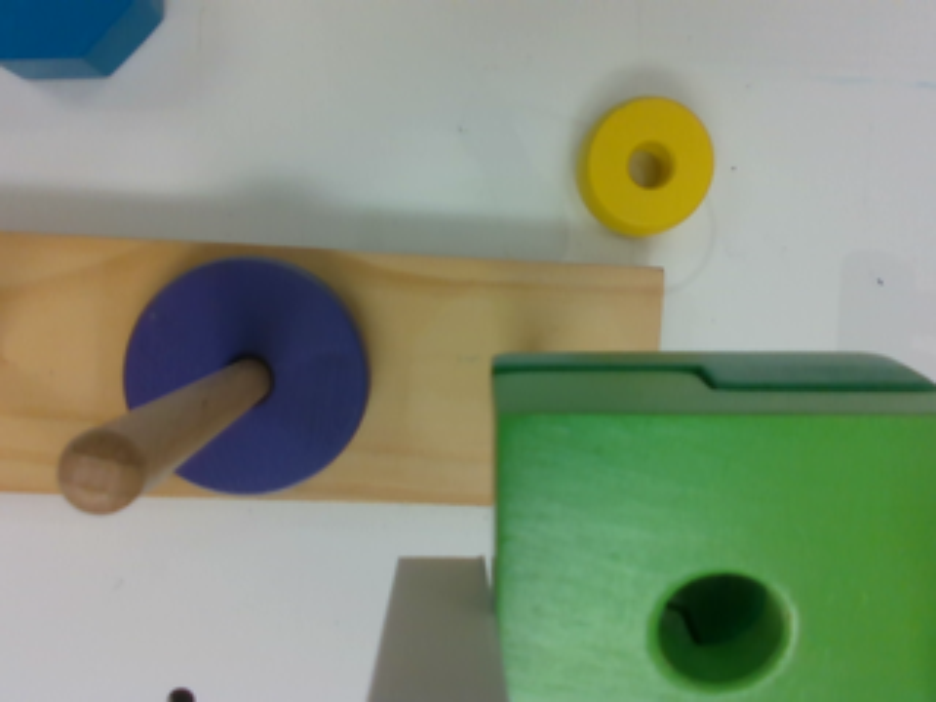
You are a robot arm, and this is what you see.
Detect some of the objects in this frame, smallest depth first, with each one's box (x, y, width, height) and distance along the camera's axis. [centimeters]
1. purple disc: [123, 257, 246, 237]; 27.8 cm
2. blue block: [0, 0, 164, 79]; 28.4 cm
3. yellow ring: [579, 97, 135, 140]; 32.1 cm

